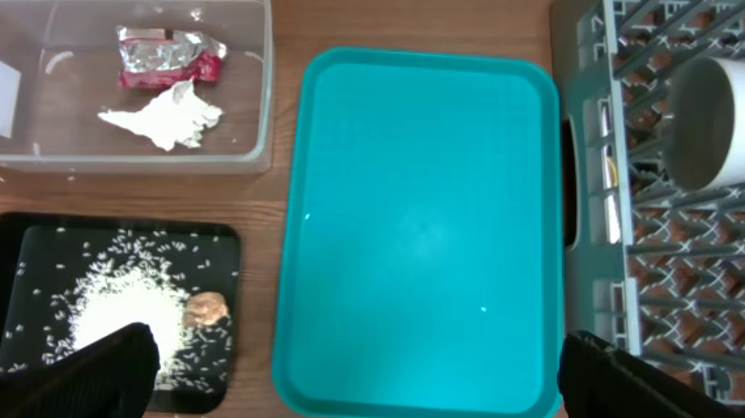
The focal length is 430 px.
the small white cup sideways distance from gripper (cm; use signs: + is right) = +28.7
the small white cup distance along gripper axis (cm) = 24.6
